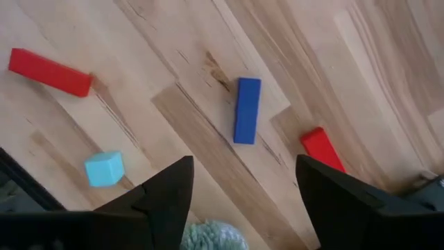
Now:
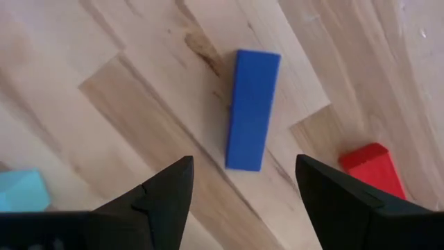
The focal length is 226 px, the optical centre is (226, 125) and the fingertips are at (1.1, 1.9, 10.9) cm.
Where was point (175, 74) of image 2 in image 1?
[205, 92]
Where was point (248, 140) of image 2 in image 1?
[246, 126]
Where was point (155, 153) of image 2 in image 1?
[191, 138]
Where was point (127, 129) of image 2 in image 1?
[177, 124]
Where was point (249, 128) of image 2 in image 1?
[246, 119]
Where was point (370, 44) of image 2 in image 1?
[307, 73]
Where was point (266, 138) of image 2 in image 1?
[256, 126]
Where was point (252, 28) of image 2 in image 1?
[246, 66]
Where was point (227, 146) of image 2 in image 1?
[234, 130]
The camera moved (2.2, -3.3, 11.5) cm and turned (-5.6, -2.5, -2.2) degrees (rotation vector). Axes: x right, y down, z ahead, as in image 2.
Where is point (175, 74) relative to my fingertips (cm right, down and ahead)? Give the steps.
Same point in image 1: (205, 92)
Lens distortion: small
Without the rotation = (205, 92) rotated by (5.6, 2.5, 2.2) degrees = (216, 69)
Parallax in x = 216 − 175 = 41 px
Pixels from centre = 216 − 226 = -10 px
Depth = (focal length × move right − pixels from centre × move ahead) ÷ parallax = (226 × 2.2 − (-10) × 11.5) ÷ 41 = (497.2 − (-115)) ÷ 41 = 612.2 ÷ 41 = 14.9 cm
Right of the camera = (x − centre x) × depth ÷ focal length = (175 − 226) × 14.9 ÷ 226 = -3.4 cm
Down from the camera = (y − centre y) × depth ÷ focal length = (74 − 125) × 14.9 ÷ 226 = -3.4 cm
From the fingertips = (right, down, depth) − fingertips = (-3.4, -3.4, 14.9) − (1.1, 1.9, 10.9) = (-4.5, -5.3, 4.0) cm
Between the fingers? no
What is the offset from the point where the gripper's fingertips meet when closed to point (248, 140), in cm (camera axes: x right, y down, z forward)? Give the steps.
Same point in image 1: (246, 126)
Lens distortion: small
Without the rotation = (246, 126) rotated by (5.6, 2.5, 2.2) degrees = (256, 105)
Parallax in y = 105 − 140 = -35 px
Pixels from centre = 105 − 125 = -20 px
Depth = (focal length × move down − pixels from centre × move ahead) ÷ parallax = (226 × (-3.3) − (-20) × 11.5) ÷ (-35) = (-745.8 − (-230)) ÷ (-35) = -515.8 ÷ (-35) = 14.7 cm
Right of the camera = (x − centre x) × depth ÷ focal length = (248 − 226) × 14.7 ÷ 226 = 1.4 cm
Down from the camera = (y − centre y) × depth ÷ focal length = (140 − 125) × 14.7 ÷ 226 = 1.0 cm
From the fingertips = (right, down, depth) − fingertips = (1.4, 1.0, 14.7) − (1.1, 1.9, 10.9) = (0.3, -0.9, 3.8) cm
Between the fingers? no
